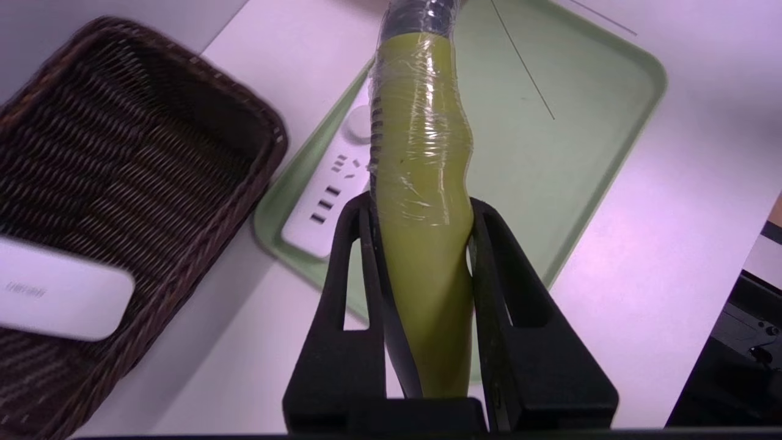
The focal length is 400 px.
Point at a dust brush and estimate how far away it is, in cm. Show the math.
Pixel: (423, 183)
Endpoints: (375, 199), (469, 198)
Apparent size = √((469 - 375)² + (199 - 198)²) = 94 px
Physical size ≈ 2.5 cm
Distance from the camera = focal length × physical size / apparent size = 400 × 2.5 / 94 = 10.6 cm
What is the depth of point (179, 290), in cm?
27.8
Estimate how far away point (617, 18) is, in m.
0.424
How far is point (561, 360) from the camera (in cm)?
6.8
